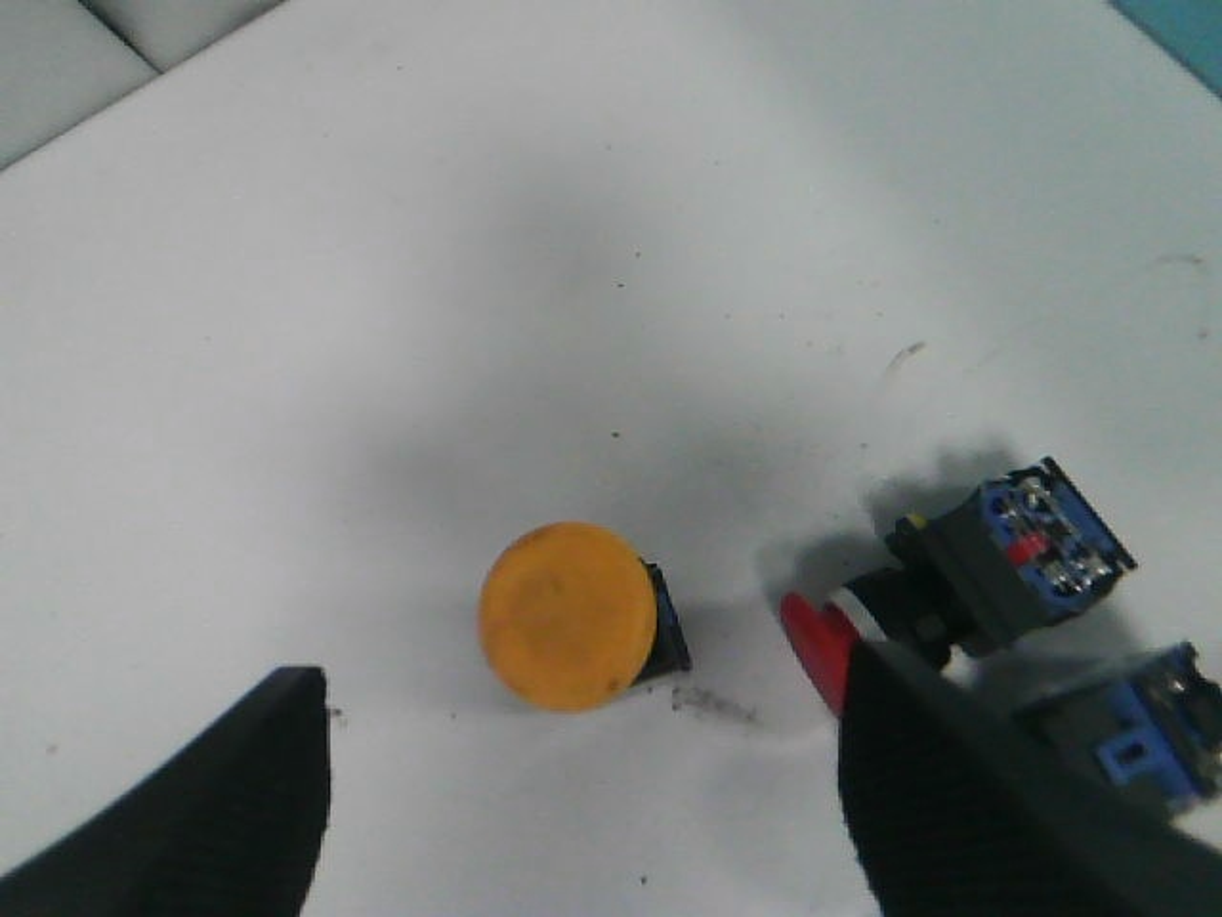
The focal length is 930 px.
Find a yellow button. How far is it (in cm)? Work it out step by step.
Location: (566, 600)
Edge pixels: (568, 522), (568, 709)
Span in the image = 709 - 522 = 187 px
Actual span: about 3.7 cm
Depth = focal length * actual span / span in the image = 930 * 3.7 / 187 = 18.4 cm
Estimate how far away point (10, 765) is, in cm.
27.5
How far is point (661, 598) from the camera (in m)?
0.227
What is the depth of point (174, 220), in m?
0.315
